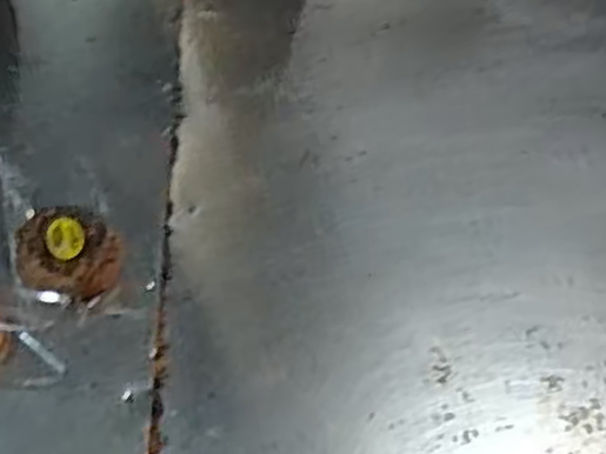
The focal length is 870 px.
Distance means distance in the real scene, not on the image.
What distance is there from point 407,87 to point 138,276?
0.388 metres

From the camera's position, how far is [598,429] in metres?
0.729

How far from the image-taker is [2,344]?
747 mm

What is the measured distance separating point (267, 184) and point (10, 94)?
0.313 metres

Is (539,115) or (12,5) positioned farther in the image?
(12,5)

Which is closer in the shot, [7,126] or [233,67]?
[7,126]

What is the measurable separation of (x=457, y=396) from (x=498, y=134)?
0.325 m

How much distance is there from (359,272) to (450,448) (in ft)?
0.615

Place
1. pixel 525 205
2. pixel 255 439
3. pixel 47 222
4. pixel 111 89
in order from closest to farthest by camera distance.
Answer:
1. pixel 255 439
2. pixel 47 222
3. pixel 525 205
4. pixel 111 89

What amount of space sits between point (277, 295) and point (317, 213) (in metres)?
0.107

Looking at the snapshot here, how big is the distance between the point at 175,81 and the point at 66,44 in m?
0.147

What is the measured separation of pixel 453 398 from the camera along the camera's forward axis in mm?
741

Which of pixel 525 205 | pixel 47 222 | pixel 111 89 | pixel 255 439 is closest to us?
pixel 255 439

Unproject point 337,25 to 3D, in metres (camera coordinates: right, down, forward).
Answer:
(0.042, -0.249, 1.073)

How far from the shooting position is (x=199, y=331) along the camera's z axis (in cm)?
77.9

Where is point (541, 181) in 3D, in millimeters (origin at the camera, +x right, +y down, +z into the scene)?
(248, -47, 905)

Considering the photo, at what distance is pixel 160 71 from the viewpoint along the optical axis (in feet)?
3.303

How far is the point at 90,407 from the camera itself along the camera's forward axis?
0.726m

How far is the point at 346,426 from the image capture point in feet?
2.353

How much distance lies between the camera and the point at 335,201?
34.54 inches

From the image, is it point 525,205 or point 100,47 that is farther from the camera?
point 100,47

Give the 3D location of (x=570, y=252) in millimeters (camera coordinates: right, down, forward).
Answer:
(263, 25, 859)

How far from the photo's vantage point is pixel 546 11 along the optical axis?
1103 millimetres
